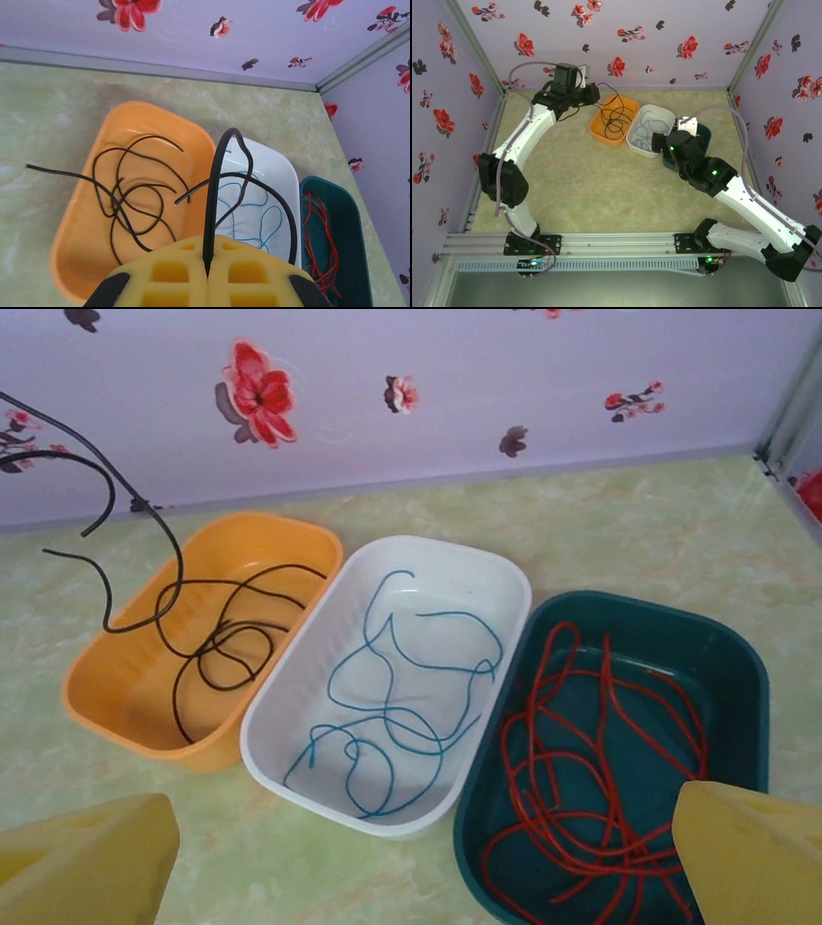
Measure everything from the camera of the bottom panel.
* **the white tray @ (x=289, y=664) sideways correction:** 0.099 m to the left
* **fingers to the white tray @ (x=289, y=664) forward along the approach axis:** 0.267 m
